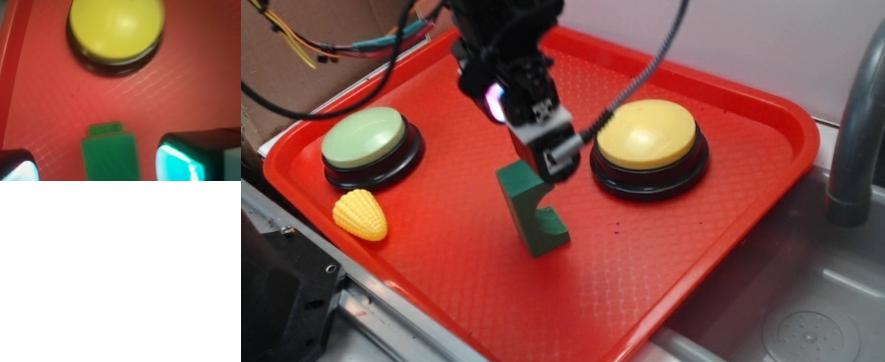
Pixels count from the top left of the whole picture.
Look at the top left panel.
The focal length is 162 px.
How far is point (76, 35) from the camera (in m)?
0.120
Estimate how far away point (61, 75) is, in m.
0.145
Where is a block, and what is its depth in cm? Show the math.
Location: (110, 159)
Edges: (84, 159), (137, 153)
Apparent span = √((137 − 84)² + (159 − 153)²) = 53 px
Real span ≈ 2.8 cm
Depth = focal length × real span / apparent span = 162 × 2.8 / 53 = 8.6 cm
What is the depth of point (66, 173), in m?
0.140
